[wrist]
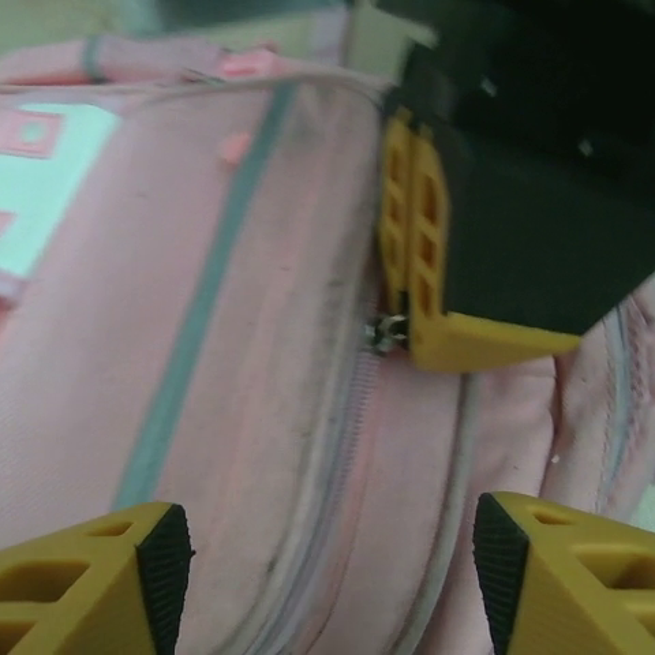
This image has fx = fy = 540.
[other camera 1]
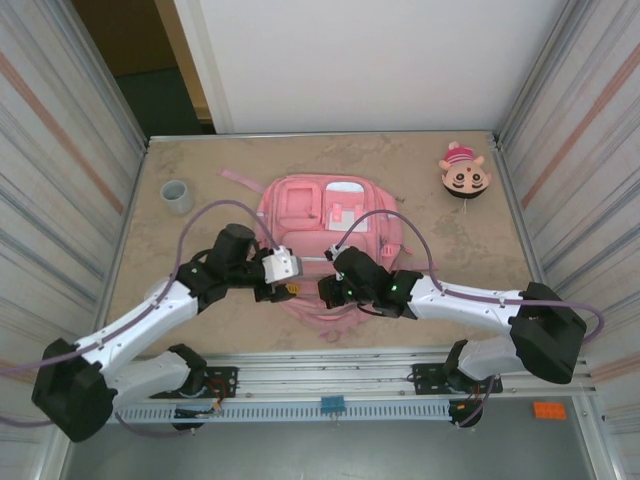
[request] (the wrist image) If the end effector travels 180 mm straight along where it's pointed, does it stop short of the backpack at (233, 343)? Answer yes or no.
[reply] No
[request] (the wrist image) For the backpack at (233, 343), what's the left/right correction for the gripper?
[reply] Left by 32 mm
